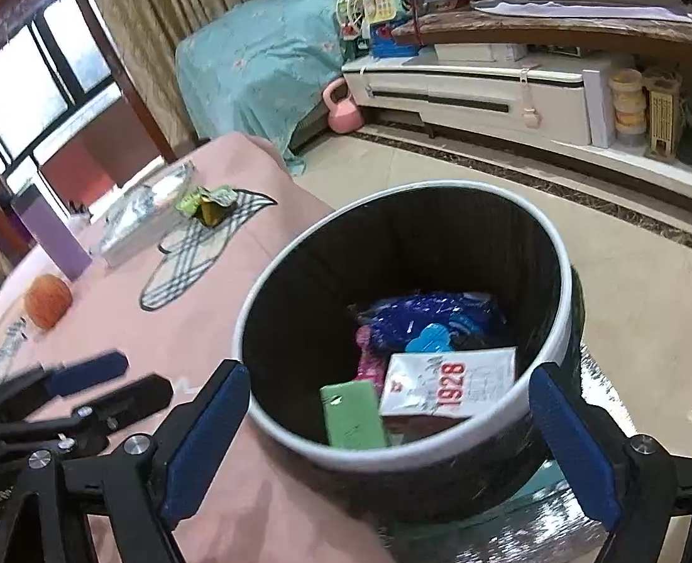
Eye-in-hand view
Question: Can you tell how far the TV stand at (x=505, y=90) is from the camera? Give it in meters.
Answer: 0.919

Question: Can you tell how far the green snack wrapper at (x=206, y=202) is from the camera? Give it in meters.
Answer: 0.415

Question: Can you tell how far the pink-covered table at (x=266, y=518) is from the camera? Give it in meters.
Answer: 0.178

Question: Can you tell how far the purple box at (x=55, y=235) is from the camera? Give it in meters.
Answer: 0.548

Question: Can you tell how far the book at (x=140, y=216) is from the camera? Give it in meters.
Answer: 0.542

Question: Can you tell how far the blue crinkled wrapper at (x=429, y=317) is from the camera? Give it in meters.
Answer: 0.288

